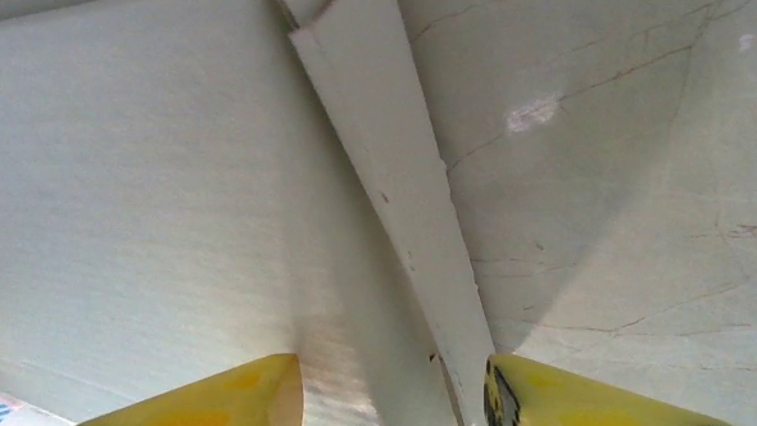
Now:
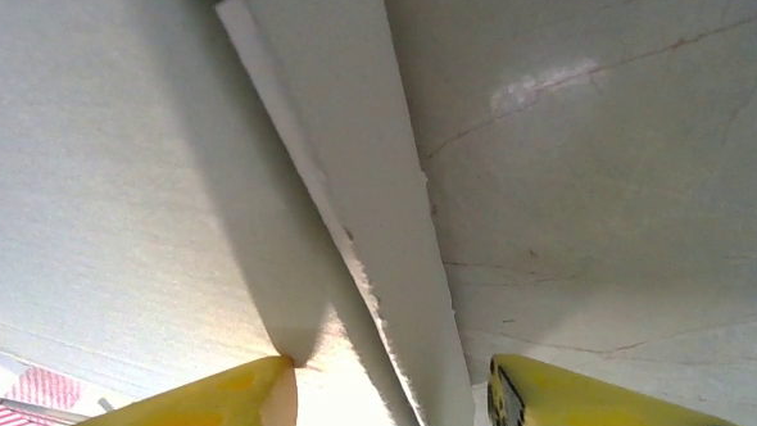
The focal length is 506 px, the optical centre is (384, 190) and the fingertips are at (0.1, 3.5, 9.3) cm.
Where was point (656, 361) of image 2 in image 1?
[657, 334]
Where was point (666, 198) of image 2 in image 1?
[634, 191]
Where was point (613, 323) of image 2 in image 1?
[615, 303]
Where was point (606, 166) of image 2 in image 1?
[583, 169]
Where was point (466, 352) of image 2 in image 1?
[495, 340]
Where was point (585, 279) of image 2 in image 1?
[584, 264]
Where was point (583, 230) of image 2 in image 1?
[575, 223]
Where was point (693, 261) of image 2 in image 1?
[667, 242]
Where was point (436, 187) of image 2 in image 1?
[456, 197]
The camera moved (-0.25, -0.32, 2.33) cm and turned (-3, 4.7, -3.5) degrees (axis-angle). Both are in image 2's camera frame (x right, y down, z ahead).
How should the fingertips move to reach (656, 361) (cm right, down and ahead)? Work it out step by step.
Match in image 1: (657, 334)
Lens distortion: small
Without the rotation = (657, 334) rotated by (3, -4.7, 3.5) degrees = (594, 315)
Parallax in x = 594 − 656 = -62 px
Pixels from centre = 594 − 384 = 210 px
Depth = (focal length × move right − pixels from centre × move ahead) ÷ parallax = (506 × (-0.25) − 210 × 2.33) ÷ (-62) = (-126.5 − 489.3) ÷ (-62) = -615.8 ÷ (-62) = 9.9 cm
Right of the camera = (x − centre x) × depth ÷ focal length = (656 − 384) × 9.9 ÷ 506 = 5.3 cm
Down from the camera = (y − centre y) × depth ÷ focal length = (361 − 190) × 9.9 ÷ 506 = 3.3 cm
From the fingertips = (right, down, depth) − fingertips = (5.3, 3.3, 9.9) − (0.1, 3.5, 9.3) = (5.2, -0.2, 0.6) cm
Between the fingers? no
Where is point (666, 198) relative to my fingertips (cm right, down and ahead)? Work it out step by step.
Match in image 1: (634, 191)
Lens distortion: small
Without the rotation = (634, 191) rotated by (3, -4.7, 3.5) degrees = (585, 178)
Parallax in x = 585 − 666 = -81 px
Pixels from centre = 585 − 384 = 201 px
Depth = (focal length × move right − pixels from centre × move ahead) ÷ parallax = (506 × (-0.25) − 201 × 2.33) ÷ (-81) = (-126.5 − 468.33) ÷ (-81) = -594.83 ÷ (-81) = 7.3 cm
Right of the camera = (x − centre x) × depth ÷ focal length = (666 − 384) × 7.3 ÷ 506 = 4.1 cm
Down from the camera = (y − centre y) × depth ÷ focal length = (198 − 190) × 7.3 ÷ 506 = 0.1 cm
From the fingertips = (right, down, depth) − fingertips = (4.1, 0.1, 7.3) − (0.1, 3.5, 9.3) = (4.0, -3.4, -2.0) cm
Between the fingers? no
